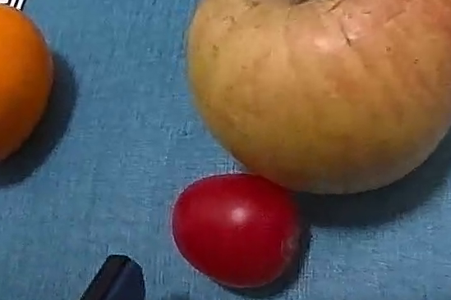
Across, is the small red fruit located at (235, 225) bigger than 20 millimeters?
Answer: Yes.
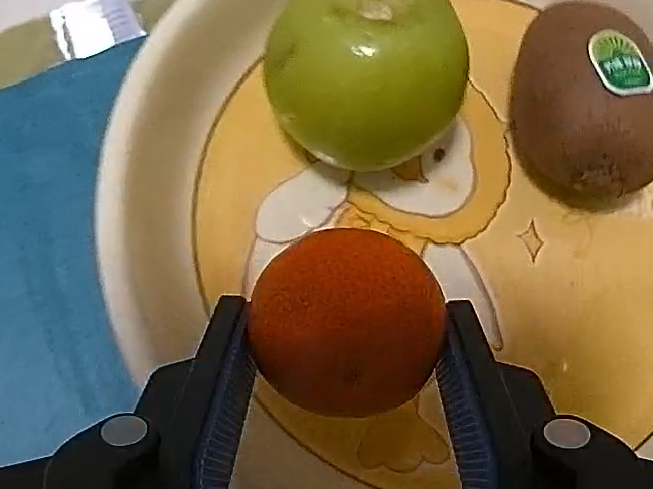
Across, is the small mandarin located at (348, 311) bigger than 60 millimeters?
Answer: No.
